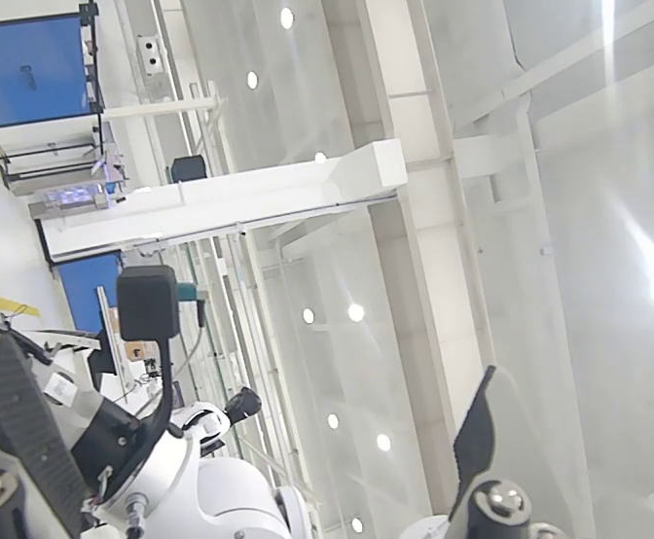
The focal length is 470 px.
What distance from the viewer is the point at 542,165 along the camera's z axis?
4.34m

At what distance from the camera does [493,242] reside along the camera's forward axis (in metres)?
4.76

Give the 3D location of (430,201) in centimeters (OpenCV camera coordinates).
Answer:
(99.4, -63.8, 490.2)

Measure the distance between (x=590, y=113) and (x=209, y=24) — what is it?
4.18 m

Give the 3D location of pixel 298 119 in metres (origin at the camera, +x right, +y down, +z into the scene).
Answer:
(-0.340, -1.689, 5.619)

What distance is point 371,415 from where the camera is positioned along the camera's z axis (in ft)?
18.72

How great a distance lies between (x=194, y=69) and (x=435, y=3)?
2.73 m

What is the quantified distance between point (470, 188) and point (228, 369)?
12.330 ft

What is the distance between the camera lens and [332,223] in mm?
5873

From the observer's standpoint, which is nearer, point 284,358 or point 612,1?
point 612,1

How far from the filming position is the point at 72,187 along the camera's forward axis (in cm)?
484.9

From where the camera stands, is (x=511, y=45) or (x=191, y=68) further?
(x=191, y=68)

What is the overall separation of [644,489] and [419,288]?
100.31 inches

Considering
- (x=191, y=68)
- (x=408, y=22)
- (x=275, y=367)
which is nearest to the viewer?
(x=408, y=22)

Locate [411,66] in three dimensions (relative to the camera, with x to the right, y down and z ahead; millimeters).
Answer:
(782, -1928, 4972)

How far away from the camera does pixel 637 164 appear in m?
3.76

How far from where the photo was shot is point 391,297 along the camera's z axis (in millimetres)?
5483

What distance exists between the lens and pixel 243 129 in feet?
20.36

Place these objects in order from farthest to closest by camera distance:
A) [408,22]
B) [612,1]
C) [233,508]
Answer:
[408,22] > [612,1] > [233,508]

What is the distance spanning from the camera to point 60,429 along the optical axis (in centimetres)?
22.9

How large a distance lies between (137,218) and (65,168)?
882mm

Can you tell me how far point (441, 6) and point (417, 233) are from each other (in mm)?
2122

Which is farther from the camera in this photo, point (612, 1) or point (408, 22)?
point (408, 22)
